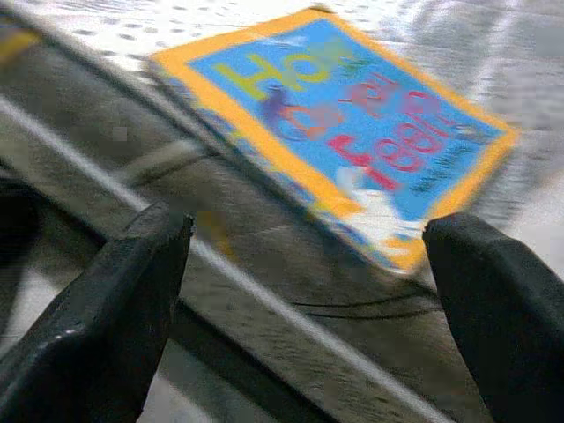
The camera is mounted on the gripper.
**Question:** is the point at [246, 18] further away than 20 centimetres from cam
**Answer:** yes

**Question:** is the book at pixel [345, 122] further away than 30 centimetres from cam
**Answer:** no

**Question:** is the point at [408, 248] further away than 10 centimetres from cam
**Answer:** yes

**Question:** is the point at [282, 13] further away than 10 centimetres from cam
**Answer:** yes

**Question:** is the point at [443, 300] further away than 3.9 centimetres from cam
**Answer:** yes

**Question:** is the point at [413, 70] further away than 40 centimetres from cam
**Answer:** no

